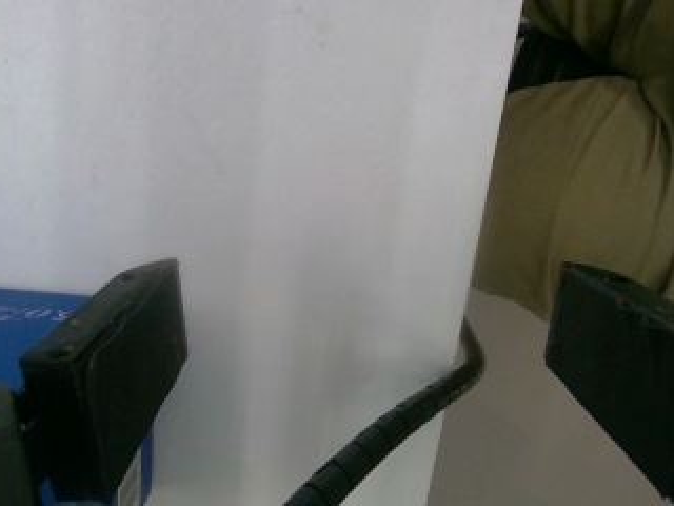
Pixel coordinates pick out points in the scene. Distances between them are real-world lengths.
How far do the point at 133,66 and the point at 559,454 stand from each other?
1.10m

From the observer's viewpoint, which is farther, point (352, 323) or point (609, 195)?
point (609, 195)

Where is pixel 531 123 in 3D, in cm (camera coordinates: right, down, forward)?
(13.5, -9.0, 32.2)

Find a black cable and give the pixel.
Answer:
[390,433]

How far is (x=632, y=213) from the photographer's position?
0.29 metres

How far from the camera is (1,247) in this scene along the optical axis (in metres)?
0.19

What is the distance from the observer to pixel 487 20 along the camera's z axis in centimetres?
18.5

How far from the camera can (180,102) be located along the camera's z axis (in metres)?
0.18

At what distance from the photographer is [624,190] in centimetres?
28.9

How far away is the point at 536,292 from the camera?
0.34m

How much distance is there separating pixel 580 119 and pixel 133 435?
331 millimetres

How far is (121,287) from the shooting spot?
83 millimetres

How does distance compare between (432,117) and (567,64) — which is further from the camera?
(567,64)

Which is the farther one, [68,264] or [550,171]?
[550,171]

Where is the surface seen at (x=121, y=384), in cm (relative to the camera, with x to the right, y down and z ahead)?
(-3.5, 2.1, 7.2)

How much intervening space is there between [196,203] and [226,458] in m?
0.12

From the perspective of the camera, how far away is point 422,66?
0.614 ft

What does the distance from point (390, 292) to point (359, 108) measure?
0.08m
